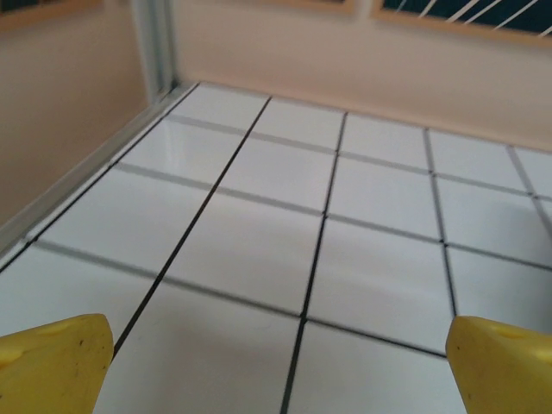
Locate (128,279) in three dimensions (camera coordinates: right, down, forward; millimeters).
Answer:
(-98, 47, 228)

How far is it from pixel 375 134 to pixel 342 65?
0.104 m

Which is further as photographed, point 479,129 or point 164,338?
point 479,129

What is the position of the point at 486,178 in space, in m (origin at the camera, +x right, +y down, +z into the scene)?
(0.223, -0.033, 0.357)

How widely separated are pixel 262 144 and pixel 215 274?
0.175 m

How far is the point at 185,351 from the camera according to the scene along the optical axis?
196mm

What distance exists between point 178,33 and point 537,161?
0.477m

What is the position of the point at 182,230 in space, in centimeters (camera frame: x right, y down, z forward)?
(-7.1, 1.7, 26.5)

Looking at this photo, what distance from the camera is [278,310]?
22.1 centimetres

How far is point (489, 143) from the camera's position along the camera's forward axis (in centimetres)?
41.1

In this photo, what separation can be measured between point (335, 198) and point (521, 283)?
15.7 centimetres

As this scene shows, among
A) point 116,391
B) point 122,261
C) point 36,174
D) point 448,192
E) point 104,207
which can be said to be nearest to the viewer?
point 116,391

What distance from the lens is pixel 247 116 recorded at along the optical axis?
40.9 cm

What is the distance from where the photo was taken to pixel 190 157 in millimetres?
337

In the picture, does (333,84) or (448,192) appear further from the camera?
(333,84)

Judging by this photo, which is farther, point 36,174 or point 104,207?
point 36,174

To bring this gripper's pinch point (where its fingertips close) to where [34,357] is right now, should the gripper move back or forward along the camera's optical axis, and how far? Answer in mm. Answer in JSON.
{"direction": "back", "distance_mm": 26}

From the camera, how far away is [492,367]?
76mm

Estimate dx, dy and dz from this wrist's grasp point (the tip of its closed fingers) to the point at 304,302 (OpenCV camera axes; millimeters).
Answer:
(18, 28, 133)

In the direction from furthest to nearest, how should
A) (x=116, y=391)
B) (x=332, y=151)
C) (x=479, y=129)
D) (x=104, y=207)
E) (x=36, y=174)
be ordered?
(x=479, y=129)
(x=332, y=151)
(x=36, y=174)
(x=104, y=207)
(x=116, y=391)

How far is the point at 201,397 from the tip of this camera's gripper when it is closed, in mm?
114

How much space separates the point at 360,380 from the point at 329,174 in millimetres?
195

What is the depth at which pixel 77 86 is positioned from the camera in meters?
0.340

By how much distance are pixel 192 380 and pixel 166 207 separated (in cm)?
14.3

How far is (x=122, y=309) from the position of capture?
0.212 meters

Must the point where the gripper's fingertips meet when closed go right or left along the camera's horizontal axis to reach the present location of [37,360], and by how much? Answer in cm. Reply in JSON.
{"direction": "left", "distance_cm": 4.9}

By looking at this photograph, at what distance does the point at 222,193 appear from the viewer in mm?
301
